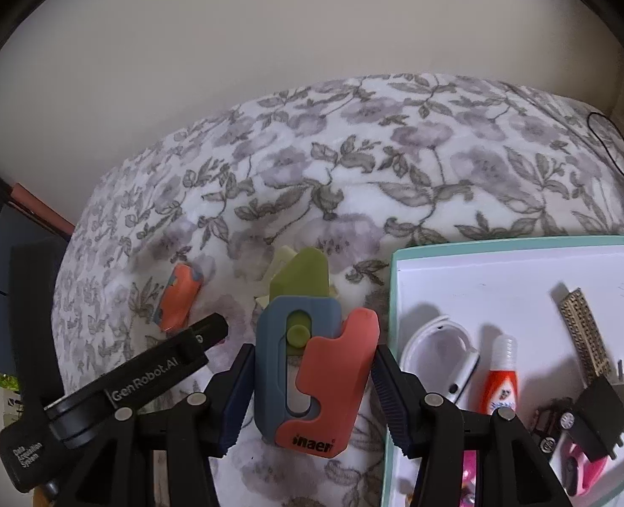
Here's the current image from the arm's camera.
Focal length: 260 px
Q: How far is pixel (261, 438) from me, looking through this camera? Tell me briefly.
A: From where the picture was taken, pixel (261, 438) is about 16.5 cm away.
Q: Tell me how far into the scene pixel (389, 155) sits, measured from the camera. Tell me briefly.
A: Pixel (389, 155) is at a depth of 24.1 cm.
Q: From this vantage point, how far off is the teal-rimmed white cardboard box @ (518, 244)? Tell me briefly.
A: In camera coordinates, the teal-rimmed white cardboard box @ (518, 244) has a depth of 14.3 cm.
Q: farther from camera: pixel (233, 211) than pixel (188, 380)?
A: yes
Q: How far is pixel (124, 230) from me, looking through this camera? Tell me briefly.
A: The depth of pixel (124, 230) is 37.2 cm.
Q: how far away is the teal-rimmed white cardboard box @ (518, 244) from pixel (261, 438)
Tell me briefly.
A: As the crow flies, pixel (261, 438) to the teal-rimmed white cardboard box @ (518, 244) is 24.5 cm.
